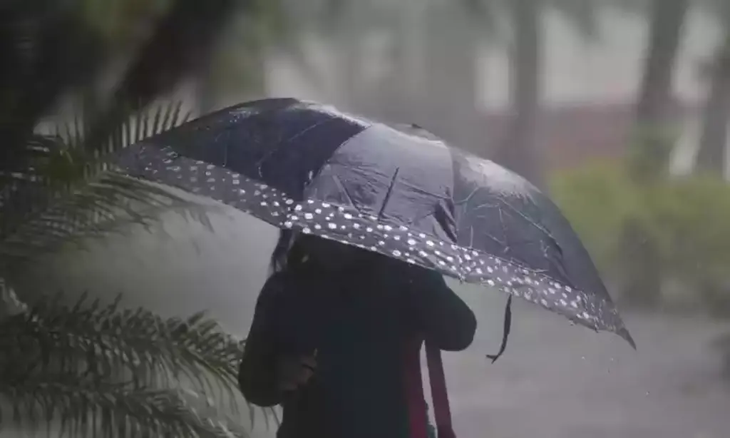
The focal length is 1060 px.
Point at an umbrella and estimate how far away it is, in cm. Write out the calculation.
Location: (386, 197)
Opposite edges: (126, 150), (630, 336)
Apparent size = sqrt((630 - 126)^2 + (336 - 150)^2) = 537 px
Real size ≈ 95.0 cm
Depth = focal length * real size / apparent size = 1060 * 95.0 / 537 = 187.5 cm
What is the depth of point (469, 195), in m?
1.863
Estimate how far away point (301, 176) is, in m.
1.880
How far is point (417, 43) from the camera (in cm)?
238.1
